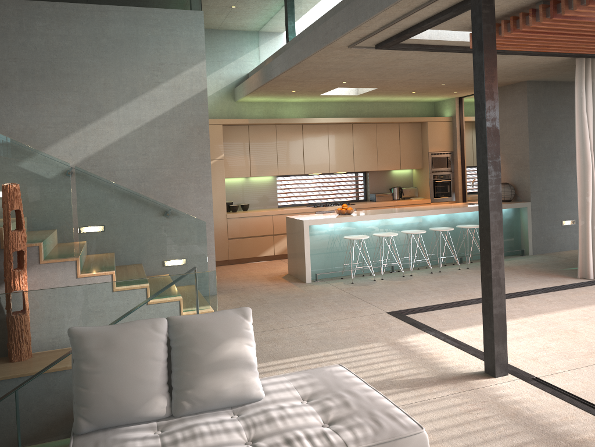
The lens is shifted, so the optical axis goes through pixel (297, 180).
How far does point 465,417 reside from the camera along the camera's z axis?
3287 mm

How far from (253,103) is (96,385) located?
25.3 feet

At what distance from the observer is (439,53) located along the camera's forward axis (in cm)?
623

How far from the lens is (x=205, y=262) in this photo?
553 cm

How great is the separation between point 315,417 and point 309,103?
8.11 metres

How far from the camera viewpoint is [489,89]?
12.5 feet

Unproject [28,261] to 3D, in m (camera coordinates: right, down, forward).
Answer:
(-2.56, 0.77, 4.88)

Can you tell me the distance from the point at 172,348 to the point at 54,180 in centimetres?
300

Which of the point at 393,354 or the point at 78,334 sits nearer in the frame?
the point at 78,334

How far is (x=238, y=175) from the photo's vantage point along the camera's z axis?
30.6 feet

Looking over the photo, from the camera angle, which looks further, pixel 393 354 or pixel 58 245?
pixel 58 245

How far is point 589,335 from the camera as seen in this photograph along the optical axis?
4.74 metres

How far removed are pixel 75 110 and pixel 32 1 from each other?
1.37 m

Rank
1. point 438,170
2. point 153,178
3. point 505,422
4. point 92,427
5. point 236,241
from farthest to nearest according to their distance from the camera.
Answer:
point 438,170, point 236,241, point 153,178, point 505,422, point 92,427

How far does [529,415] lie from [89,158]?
5402 millimetres

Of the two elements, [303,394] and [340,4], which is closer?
[303,394]

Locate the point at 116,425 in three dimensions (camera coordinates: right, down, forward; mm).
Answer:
(-894, 1207, 2536)

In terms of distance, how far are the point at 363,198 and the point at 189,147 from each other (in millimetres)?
4955

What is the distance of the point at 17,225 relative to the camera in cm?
481

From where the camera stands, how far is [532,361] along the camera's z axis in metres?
4.18

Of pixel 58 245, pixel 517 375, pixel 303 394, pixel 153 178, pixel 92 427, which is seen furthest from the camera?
pixel 153 178

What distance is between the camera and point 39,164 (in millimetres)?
4981

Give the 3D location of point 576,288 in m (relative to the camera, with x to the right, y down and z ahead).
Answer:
(3.50, 1.36, 6.46)
